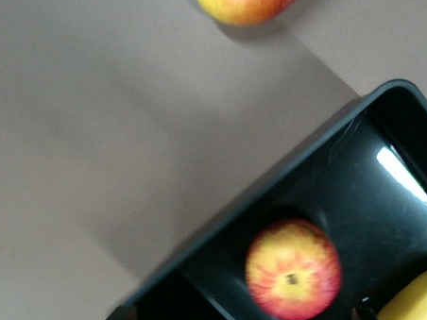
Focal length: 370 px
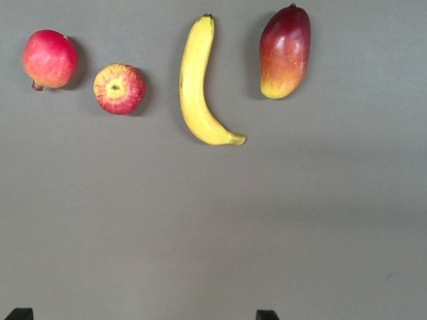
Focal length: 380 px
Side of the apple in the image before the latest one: right.
